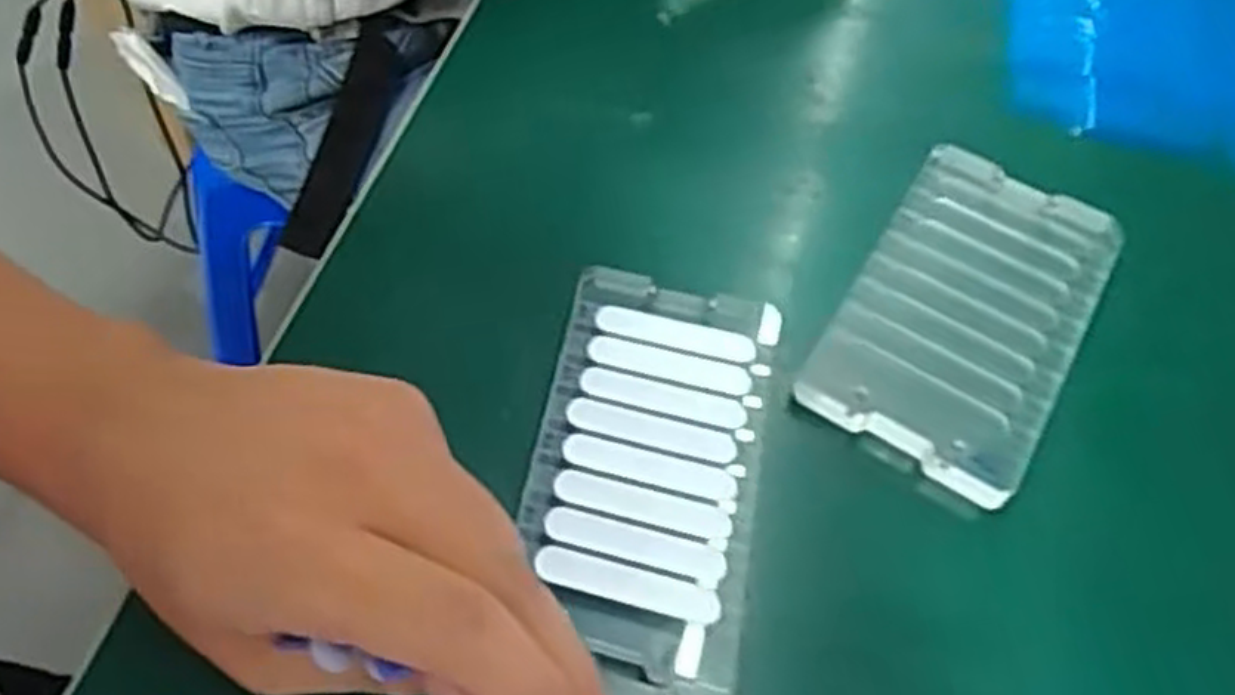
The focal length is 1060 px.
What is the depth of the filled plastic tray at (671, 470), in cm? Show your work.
Edges: (668, 287), (617, 668)
Actual size ≈ 11.5 cm
Size in pixels = √((668 - 617)² + (668 - 287)²) = 384 px
Depth = focal length × actual size / size in pixels = 1060 × 11.5 / 384 = 31.7 cm
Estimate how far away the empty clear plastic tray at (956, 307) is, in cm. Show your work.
Edges: (1076, 199), (920, 475)
Actual size ≈ 10.6 cm
Size in pixels = √((1076 - 920)² + (475 - 199)²) = 317 px
Depth = focal length × actual size / size in pixels = 1060 × 10.6 / 317 = 35.4 cm
